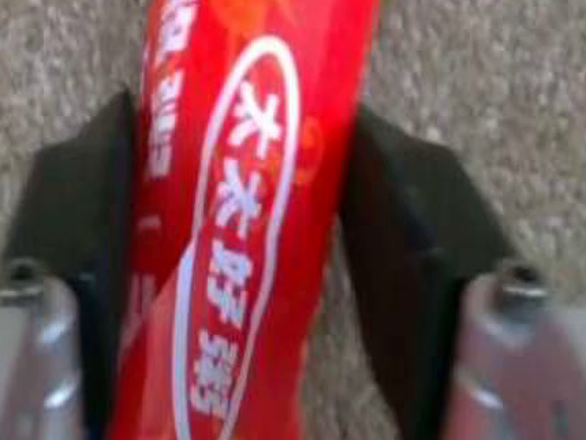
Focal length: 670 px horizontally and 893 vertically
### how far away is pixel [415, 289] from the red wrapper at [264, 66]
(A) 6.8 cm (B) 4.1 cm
B

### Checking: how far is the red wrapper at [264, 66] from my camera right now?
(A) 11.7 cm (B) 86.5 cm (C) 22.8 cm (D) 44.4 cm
A

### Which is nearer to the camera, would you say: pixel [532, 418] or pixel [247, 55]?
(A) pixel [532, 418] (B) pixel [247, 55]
A

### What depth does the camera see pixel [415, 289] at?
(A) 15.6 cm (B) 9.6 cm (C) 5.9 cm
B

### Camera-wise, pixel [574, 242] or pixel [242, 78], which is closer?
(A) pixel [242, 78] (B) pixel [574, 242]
A

